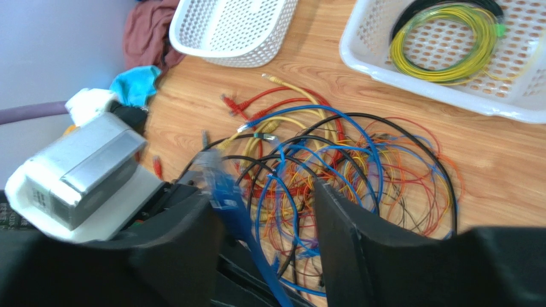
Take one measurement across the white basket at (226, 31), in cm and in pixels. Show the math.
True size ≈ 23.3 cm
Edges: (169, 33), (285, 33)
Apparent size = 285 - 169 = 116 px
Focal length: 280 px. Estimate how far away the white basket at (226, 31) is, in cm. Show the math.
Distance = focal length * true size / apparent size = 280 * 23.3 / 116 = 56.2 cm
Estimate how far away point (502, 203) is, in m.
0.348
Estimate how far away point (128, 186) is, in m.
0.159
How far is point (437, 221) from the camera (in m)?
0.368
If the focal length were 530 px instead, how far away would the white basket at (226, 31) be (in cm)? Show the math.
Distance = focal length * true size / apparent size = 530 * 23.3 / 116 = 106.5 cm
